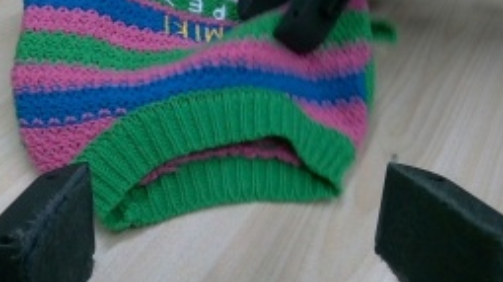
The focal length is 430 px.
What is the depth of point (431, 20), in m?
0.276
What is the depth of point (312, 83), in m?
0.193
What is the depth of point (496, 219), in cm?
7.2
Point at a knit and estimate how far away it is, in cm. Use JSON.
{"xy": [206, 119], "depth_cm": 16.9}
